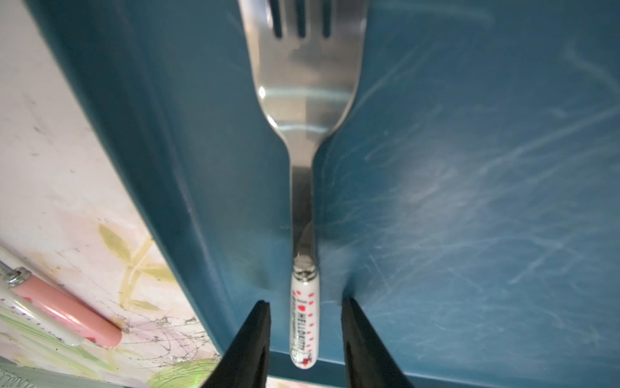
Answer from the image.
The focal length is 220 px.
The gripper's remaining advance to be level with the pink handle at [63, 307] is 3.1 centimeters.
The lateral and vertical move bringing the gripper in line with the white handle at [304, 290] is 0.1 centimeters left and 1.9 centimeters up.
Measured left/right from the fingertips, the blue tray at [468, 166] sits 4.1 centimeters right.
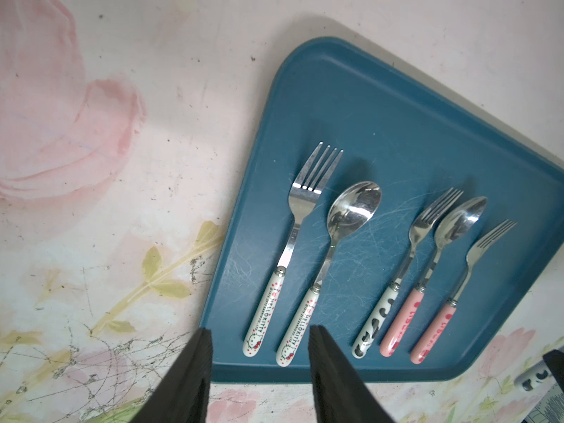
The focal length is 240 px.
The gripper's remaining advance to be level with the spoon at [460, 219] is 12.2 centimeters.
The lateral and vertical move bringing the gripper in line with the blue tray at [416, 144] is 12.2 centimeters right and 4.5 centimeters up.
Measured left/right from the fingertips, the spoon at [460, 219] sits 17.9 centimeters right.
